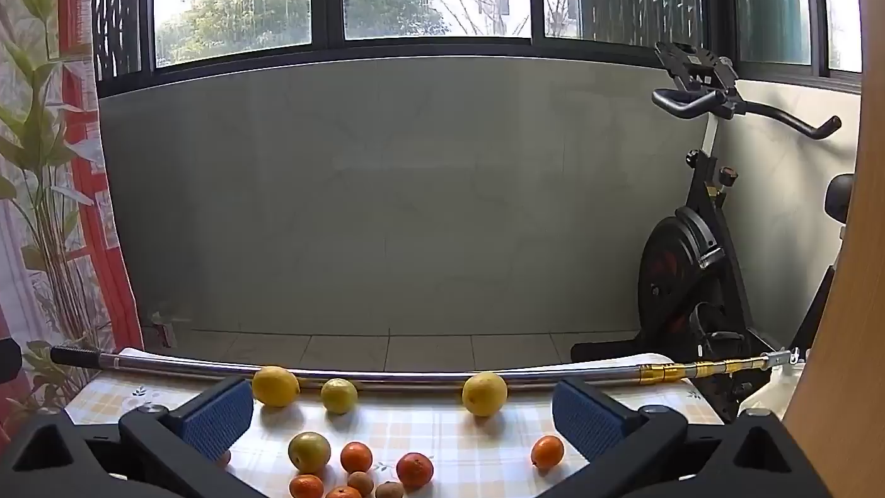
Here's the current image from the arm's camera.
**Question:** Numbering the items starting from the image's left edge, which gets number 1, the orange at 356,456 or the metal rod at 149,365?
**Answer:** the metal rod

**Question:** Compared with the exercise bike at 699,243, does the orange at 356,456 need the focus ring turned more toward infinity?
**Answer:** no

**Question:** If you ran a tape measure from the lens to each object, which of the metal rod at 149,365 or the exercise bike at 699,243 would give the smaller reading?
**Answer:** the metal rod

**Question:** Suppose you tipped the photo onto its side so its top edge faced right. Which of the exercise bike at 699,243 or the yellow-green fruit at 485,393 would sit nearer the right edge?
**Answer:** the exercise bike

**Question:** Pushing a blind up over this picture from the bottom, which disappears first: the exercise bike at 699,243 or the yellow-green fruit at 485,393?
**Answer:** the yellow-green fruit

